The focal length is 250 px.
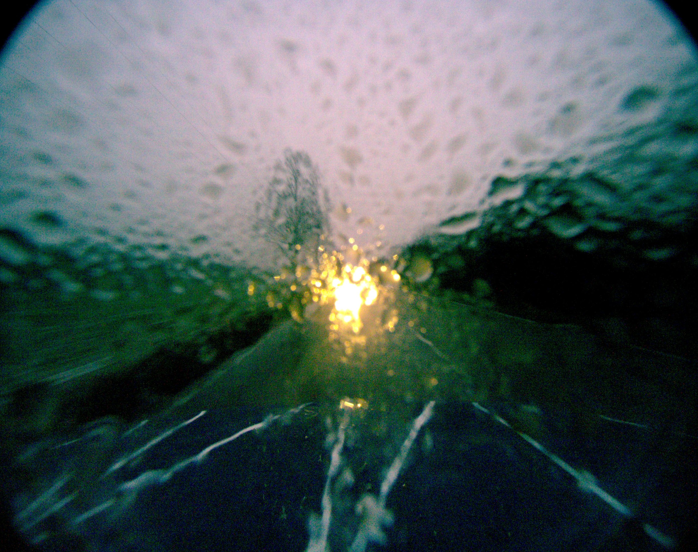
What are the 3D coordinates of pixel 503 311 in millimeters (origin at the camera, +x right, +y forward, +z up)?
(6265, 10007, -1338)

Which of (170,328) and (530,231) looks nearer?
(170,328)

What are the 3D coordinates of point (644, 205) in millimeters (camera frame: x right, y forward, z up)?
(12412, 10360, 3080)

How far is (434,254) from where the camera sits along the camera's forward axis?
35055mm

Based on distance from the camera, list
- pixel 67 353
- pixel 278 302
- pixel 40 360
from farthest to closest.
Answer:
pixel 278 302
pixel 67 353
pixel 40 360

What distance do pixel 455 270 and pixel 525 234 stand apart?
23.1ft

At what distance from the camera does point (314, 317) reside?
10215 mm

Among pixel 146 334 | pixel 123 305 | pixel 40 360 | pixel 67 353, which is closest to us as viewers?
pixel 40 360

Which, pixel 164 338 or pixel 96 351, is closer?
pixel 96 351

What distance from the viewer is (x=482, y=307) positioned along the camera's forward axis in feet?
37.1

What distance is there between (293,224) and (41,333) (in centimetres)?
1681

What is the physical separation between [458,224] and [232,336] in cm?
2950

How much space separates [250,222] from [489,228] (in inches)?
882

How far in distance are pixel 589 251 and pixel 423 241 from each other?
23.6 m

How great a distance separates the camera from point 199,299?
35.7 m

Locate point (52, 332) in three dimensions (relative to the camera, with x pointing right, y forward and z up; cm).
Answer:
(-1798, 1482, -322)

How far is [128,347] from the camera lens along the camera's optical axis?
10281 millimetres

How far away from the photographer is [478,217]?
29.2 meters

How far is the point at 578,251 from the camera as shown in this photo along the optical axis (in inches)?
543

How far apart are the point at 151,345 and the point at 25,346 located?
688 centimetres

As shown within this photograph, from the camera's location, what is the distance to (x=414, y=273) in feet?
135

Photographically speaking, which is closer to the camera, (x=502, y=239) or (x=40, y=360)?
(x=40, y=360)

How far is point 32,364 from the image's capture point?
9289mm
